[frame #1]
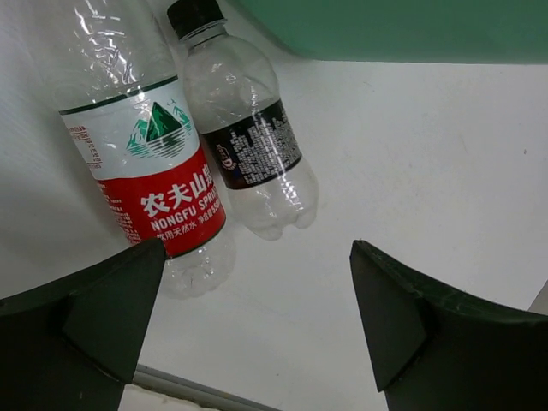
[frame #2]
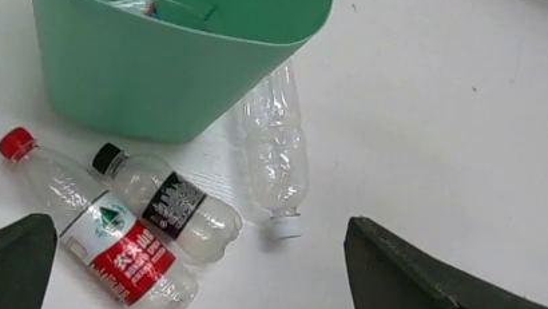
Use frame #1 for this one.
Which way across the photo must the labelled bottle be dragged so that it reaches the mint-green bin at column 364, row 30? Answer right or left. right
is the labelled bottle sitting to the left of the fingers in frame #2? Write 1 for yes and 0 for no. 1
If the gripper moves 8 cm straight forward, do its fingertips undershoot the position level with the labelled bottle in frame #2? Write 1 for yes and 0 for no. 1
